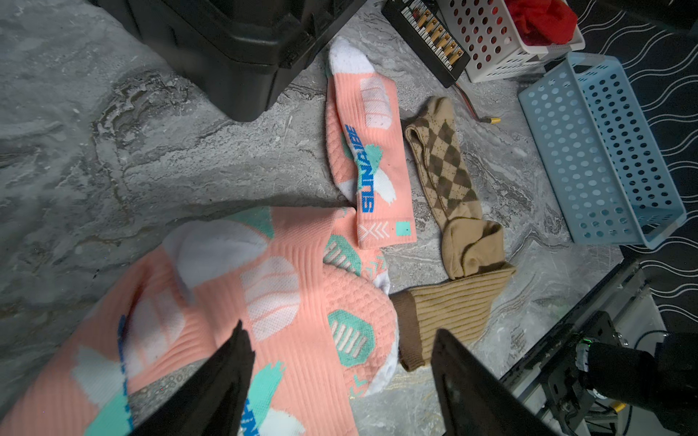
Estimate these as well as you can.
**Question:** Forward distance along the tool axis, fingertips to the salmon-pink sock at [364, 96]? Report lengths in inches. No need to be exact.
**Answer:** about 9in

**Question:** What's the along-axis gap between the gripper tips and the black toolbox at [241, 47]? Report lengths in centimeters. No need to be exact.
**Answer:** about 9cm

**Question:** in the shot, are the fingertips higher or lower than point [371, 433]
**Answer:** higher

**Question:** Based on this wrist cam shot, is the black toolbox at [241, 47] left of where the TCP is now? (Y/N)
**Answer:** Y

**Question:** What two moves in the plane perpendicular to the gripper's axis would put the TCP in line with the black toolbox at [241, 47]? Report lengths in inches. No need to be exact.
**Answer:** 2in left and 4in up

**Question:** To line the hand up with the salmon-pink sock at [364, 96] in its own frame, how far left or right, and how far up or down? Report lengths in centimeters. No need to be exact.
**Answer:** 2cm right and 7cm up

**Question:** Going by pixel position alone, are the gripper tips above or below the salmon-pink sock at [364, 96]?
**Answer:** below

